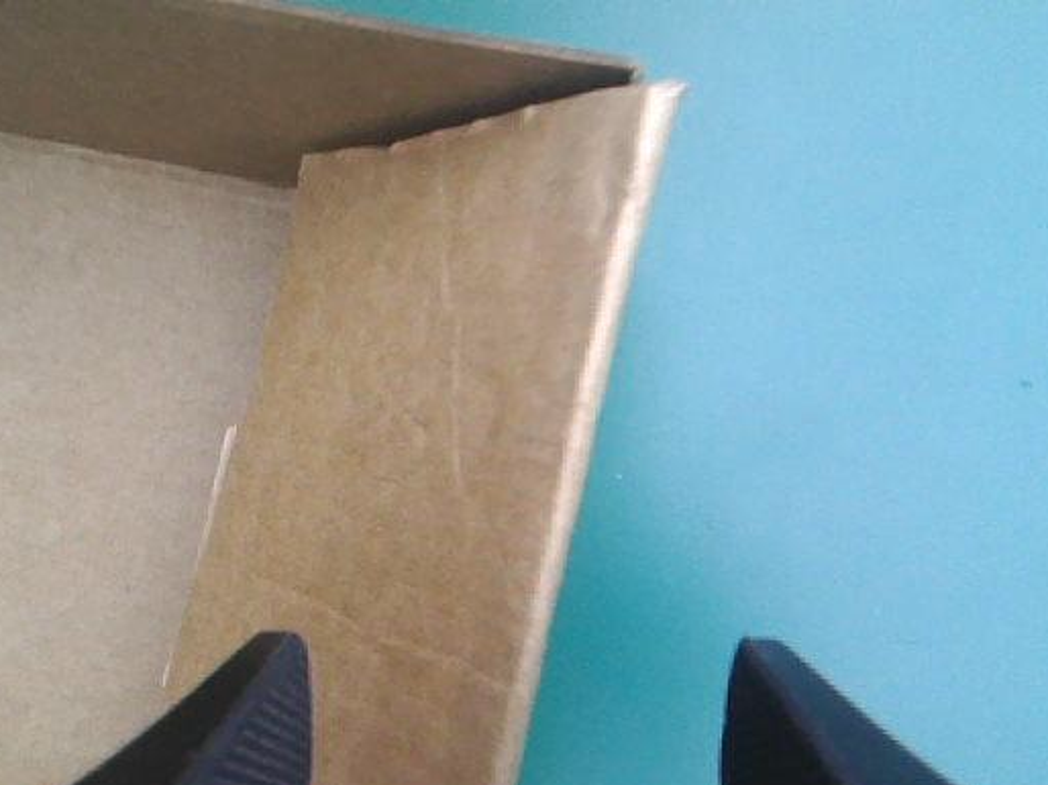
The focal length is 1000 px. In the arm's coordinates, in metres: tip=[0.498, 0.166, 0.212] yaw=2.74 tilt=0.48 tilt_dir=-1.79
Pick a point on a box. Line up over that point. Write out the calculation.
Box: at (243, 290)
Going straight down, the gripper lands at: (524, 690)
Gap right in the image ~ -0.080 m
Gap up in the image ~ 0.083 m
Image right, in the arm's axes = (cos(yaw), sin(yaw)) = (cos(2.74), sin(2.74)) = (-0.920, 0.391)
Image up, in the arm's axes = (-sin(yaw), cos(yaw)) = (-0.391, -0.920)
Move = gap right * image right + gap up * image up = -0.080 * (-0.920, 0.391) + 0.083 * (-0.391, -0.920) = (0.041, -0.108) m
Target = tip + move = (0.498, 0.166) + (0.041, -0.108) = (0.539, 0.058) m
Length of the move = sqrt(0.041**2 + (-0.108)**2) = 0.116 m
Already lined up (within 0.02 m)? 0.116 >= 0.02, so no
